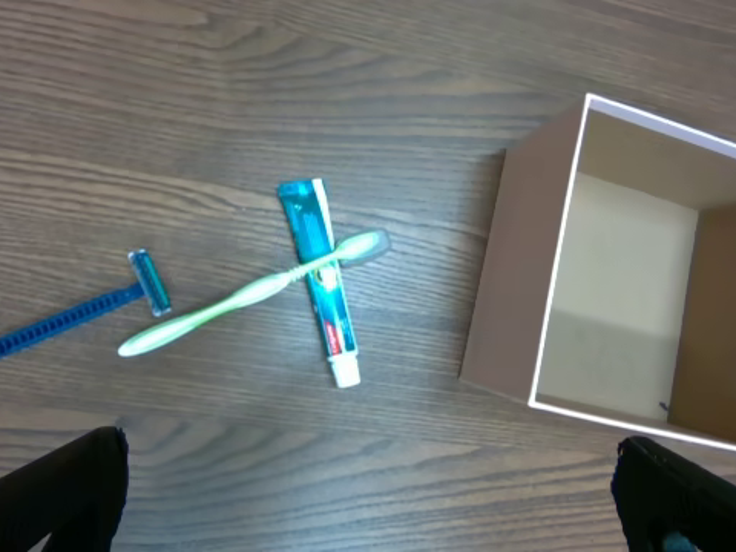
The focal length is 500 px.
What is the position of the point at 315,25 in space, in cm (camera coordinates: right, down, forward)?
(-3.9, -18.6, 37.0)

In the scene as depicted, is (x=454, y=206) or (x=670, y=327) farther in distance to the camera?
(x=670, y=327)

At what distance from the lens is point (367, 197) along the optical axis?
367 mm

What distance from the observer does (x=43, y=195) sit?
32.5 centimetres

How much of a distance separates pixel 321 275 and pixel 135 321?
126 millimetres

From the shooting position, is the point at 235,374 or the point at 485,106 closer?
the point at 235,374

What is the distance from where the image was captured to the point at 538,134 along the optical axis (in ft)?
1.114

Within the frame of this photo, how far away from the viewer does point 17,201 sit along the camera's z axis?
0.322 m

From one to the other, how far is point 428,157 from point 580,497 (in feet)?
0.941

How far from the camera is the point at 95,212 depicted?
0.330 meters

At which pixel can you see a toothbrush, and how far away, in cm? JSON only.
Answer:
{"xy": [250, 292], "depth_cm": 33.3}

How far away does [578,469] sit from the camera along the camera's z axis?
1.251 feet

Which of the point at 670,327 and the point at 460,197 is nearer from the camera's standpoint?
the point at 460,197

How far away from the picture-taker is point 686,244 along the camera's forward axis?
416 mm

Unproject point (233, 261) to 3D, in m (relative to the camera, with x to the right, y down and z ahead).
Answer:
(-0.092, -0.010, 0.345)

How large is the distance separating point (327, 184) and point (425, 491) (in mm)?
232

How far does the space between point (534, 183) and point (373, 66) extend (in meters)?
0.152

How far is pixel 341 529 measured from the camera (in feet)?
1.129
